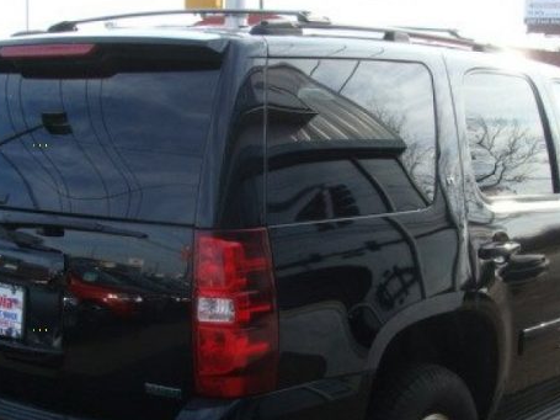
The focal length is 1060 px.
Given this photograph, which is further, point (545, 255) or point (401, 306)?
point (545, 255)

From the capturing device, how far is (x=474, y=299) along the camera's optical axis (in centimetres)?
373

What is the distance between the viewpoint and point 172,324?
119 inches

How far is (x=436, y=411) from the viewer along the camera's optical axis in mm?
3586

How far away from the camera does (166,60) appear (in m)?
3.24

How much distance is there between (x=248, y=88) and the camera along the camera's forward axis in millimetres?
3129

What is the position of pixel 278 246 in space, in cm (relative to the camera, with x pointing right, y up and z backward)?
(0, -11, -305)

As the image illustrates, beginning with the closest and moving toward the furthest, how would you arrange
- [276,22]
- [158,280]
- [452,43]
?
[158,280] < [276,22] < [452,43]

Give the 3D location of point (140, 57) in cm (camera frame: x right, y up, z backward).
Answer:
(-43, 47, -328)

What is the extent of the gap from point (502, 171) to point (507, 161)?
73 millimetres

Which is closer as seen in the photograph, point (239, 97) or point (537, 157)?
point (239, 97)

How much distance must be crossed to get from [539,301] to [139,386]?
180 cm

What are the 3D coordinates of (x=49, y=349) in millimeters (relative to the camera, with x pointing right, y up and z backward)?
(-704, -425, -3224)

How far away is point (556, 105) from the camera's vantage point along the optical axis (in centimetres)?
468

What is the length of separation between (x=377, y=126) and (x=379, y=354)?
766 mm

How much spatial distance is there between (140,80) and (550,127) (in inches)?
80.9

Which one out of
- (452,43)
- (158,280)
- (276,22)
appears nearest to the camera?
(158,280)

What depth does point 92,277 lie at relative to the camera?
3.13m

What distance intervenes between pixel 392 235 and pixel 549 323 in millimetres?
1162

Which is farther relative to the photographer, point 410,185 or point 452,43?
point 452,43

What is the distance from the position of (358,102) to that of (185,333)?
102cm

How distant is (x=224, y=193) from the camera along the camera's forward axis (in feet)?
9.79

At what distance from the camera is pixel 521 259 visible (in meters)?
4.00
